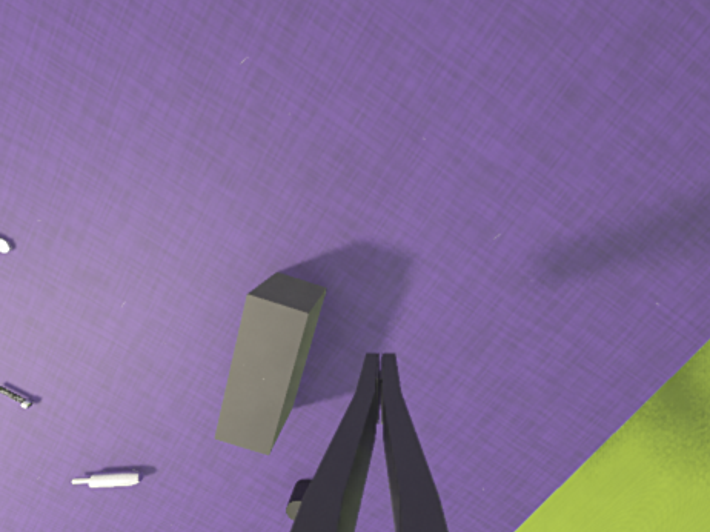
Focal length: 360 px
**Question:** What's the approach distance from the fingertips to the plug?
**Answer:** 6.9 cm.

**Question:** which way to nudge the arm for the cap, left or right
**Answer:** Left.

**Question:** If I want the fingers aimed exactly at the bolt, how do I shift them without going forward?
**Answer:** 27.3 cm left and 7.1 cm down.

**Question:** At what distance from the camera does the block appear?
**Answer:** 20.1 cm.

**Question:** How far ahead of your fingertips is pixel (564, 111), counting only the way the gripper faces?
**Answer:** 6.7 cm.

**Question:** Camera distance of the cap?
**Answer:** 25.9 cm.

